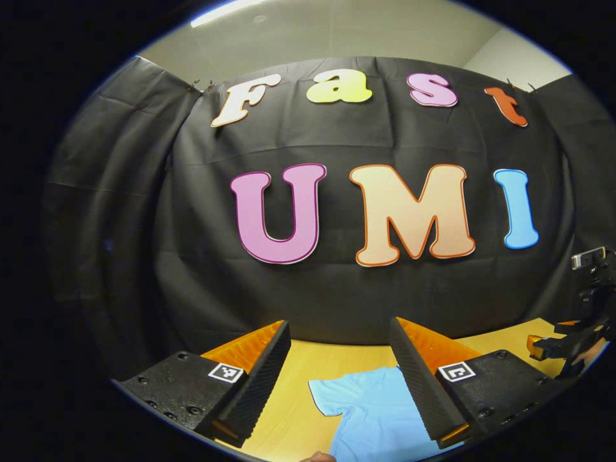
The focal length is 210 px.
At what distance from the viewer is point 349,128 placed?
56.4 centimetres

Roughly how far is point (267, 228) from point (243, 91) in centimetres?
86.8

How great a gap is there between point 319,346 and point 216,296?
1.329 ft

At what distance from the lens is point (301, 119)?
2.042ft

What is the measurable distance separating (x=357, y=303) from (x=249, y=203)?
455mm

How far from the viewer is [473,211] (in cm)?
42.3

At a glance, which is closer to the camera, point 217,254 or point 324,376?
point 324,376

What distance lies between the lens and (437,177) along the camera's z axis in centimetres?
46.0

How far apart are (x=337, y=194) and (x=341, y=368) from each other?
536mm

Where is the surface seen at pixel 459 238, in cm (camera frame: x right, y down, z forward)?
(39.5, 2.1, 43.1)

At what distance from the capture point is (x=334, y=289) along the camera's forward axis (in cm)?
53.2

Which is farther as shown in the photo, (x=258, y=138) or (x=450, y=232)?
(x=258, y=138)

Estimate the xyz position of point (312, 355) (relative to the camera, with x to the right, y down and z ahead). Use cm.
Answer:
(-0.2, 41.3, 50.2)

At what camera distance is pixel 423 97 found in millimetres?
514

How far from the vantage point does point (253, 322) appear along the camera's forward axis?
0.634m

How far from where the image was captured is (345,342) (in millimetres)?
543

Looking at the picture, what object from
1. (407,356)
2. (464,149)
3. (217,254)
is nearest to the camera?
(407,356)
